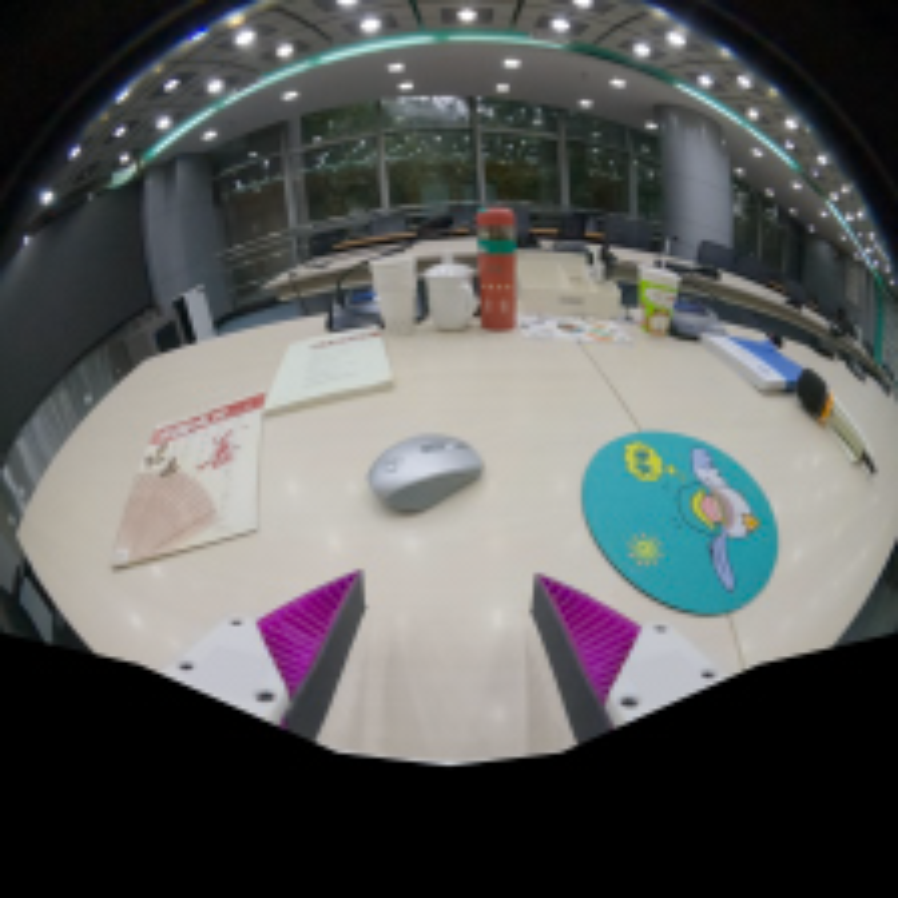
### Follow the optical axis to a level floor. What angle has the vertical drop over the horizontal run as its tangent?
39 degrees

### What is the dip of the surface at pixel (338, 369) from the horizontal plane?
1 degree

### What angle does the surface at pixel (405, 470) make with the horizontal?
14 degrees

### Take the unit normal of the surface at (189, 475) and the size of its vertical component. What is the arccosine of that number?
1 degree

